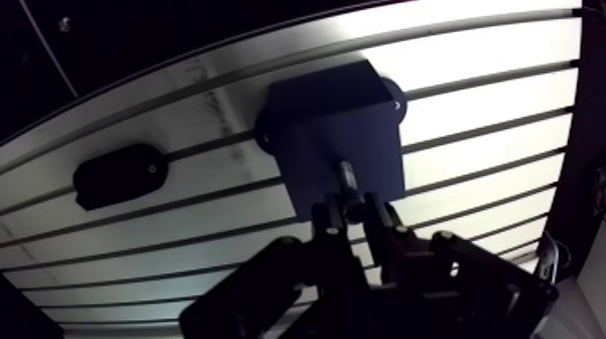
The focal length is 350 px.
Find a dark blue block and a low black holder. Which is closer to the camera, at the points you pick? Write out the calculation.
Dark blue block: pixel (338, 126), depth ~ 19.0 cm
Low black holder: pixel (120, 176), depth ~ 27.6 cm
Comparison: 19.0 < 27.6
Closer: dark blue block
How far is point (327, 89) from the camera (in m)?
0.21
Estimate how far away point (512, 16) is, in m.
0.21
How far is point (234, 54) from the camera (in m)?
0.23
